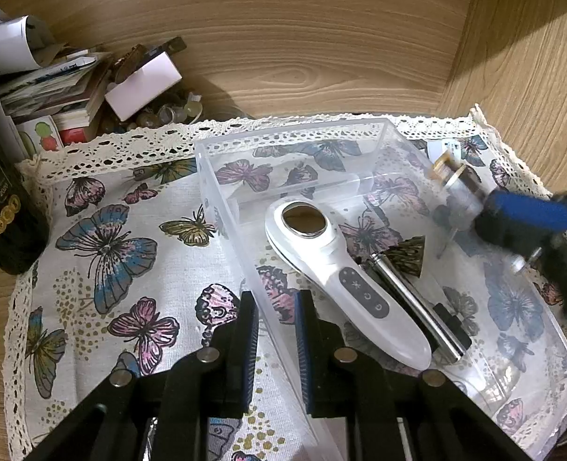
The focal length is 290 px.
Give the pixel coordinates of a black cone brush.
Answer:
(409,267)

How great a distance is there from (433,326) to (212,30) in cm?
35.1

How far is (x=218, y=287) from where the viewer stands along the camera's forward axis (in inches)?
7.35

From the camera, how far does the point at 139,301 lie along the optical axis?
171 millimetres

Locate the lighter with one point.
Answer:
[458,187]

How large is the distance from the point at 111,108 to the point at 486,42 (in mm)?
521

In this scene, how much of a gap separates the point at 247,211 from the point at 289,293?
0.266 feet

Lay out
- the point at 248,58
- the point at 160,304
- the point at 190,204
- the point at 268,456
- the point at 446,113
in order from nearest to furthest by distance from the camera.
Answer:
the point at 268,456 < the point at 160,304 < the point at 190,204 < the point at 248,58 < the point at 446,113

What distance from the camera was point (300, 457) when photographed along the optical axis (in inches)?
4.90

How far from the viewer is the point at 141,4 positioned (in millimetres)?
204

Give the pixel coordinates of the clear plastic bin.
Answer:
(292, 140)

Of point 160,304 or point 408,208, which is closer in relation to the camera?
point 160,304

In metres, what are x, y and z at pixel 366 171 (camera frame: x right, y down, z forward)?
(0.084, -0.060, 0.279)

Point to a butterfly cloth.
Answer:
(114,253)

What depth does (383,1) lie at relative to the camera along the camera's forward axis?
0.896 ft

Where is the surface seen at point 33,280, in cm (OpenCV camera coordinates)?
(-20.3, 4.1, 16.6)

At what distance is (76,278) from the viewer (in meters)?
0.173

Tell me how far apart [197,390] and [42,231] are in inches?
8.95

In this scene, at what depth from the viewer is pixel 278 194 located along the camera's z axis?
0.257 metres

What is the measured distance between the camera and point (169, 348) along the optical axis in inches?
6.08

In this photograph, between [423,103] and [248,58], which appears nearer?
[248,58]
